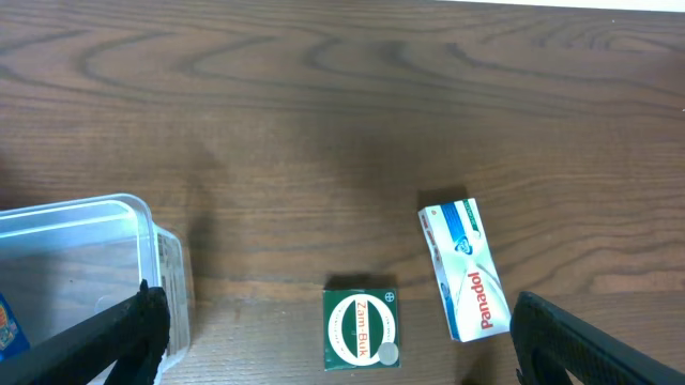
Okay, the spot at pixel [310, 33] versus the spot at pixel [113, 180]: which one's closer to the camera?
the spot at pixel [113, 180]
Give the depth of the spot at pixel [406, 46] relative to the camera.
around 15.7 inches
From this vantage point, how far off is the spot at pixel [365, 58]?
around 15.3 inches
For this photo, is the spot at pixel [304, 351] or the spot at pixel [472, 19] closer to the camera?
the spot at pixel [304, 351]
Is the separation between the spot at pixel [644, 54] and the camera under 9 inches?
no
I'm wondering how far the spot at pixel [365, 58] is from the spot at pixel [304, 351].
around 12.1 inches
